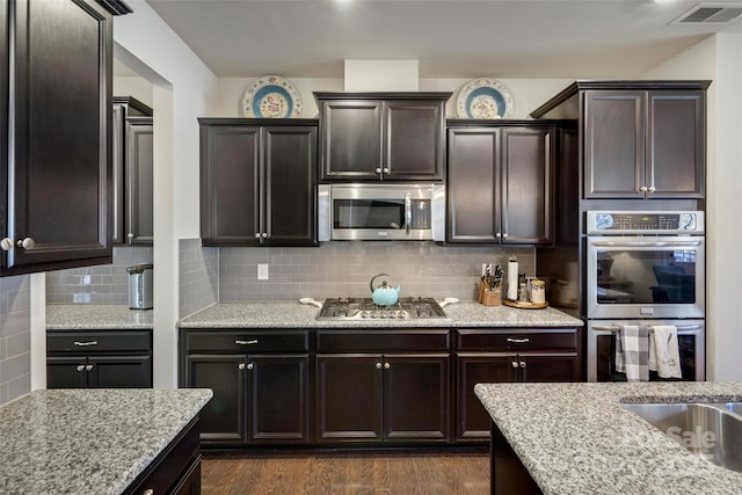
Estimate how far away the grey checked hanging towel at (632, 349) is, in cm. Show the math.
Opposite edges: (632, 324), (632, 382)
Physical size: about 36.8 cm
Apparent size = 382 - 324 = 58 px
Focal length: about 390 px
Depth = focal length * physical size / apparent size = 390 * 36.8 / 58 = 247.4 cm
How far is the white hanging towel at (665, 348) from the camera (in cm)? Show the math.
Opposite edges: (662, 325), (666, 378)
Physical size: about 34.6 cm
Apparent size = sqrt((666 - 662)^2 + (378 - 325)^2) = 53 px
Depth = focal length * physical size / apparent size = 390 * 34.6 / 53 = 254.6 cm
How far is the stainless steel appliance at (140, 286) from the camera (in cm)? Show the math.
Opposite edges: (140, 263), (140, 309)
Physical size: about 34.5 cm
Apparent size = 309 - 263 = 46 px
Depth = focal length * physical size / apparent size = 390 * 34.5 / 46 = 292.5 cm
